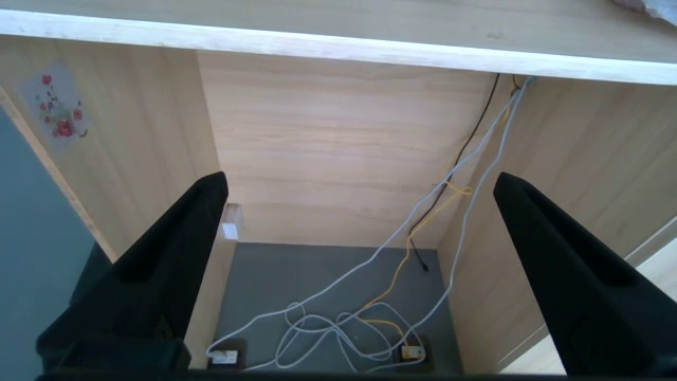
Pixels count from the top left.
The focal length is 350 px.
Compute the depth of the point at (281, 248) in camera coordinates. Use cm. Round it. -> The point at (281, 248) sits about 118cm away.
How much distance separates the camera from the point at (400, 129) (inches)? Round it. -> Close to 34in.
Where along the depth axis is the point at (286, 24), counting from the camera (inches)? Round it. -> Looks like 10in.
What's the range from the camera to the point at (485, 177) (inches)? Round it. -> Close to 36in.
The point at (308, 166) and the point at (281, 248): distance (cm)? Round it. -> The distance is about 36cm.
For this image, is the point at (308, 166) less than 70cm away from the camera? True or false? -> False.
